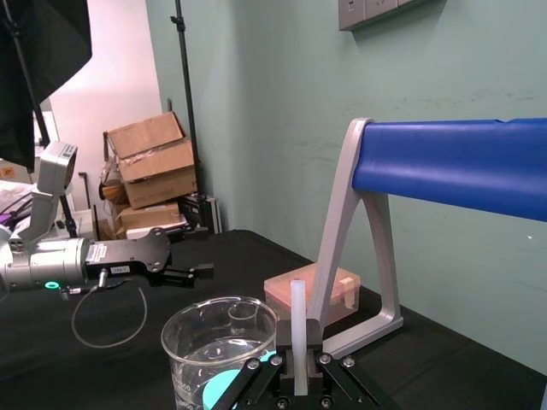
- Pick the nearer of pixel (365, 58) and pixel (320, 219).
= pixel (365, 58)
- Could you tell me how far apart pixel (320, 219) and pixel (365, 58) really are, in cm? Just the number.
= 48.7
- More than 150 centimetres between the camera and pixel (500, 264)? Return a boolean.
= false
- how far apart pixel (532, 172) and pixel (101, 377)
Use cm. Just the number.
= 46.8
- please estimate depth for pixel (112, 61)
Use cm. Just the number.
= 230.9
- What distance is pixel (101, 377) from the camera at, in cm? Just the number.
= 39.0
